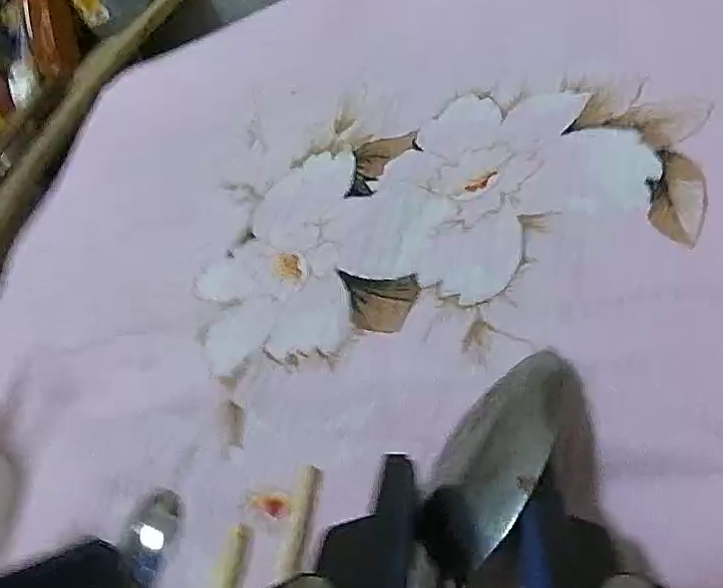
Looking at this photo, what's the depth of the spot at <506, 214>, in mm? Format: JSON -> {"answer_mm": 174}
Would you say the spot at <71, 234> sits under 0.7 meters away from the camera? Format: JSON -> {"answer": true}
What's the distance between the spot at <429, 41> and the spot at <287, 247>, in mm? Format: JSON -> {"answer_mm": 116}
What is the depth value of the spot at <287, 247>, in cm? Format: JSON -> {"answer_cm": 22.3}
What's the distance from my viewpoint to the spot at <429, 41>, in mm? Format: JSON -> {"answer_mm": 259}
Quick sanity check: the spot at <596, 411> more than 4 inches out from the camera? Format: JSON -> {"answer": true}
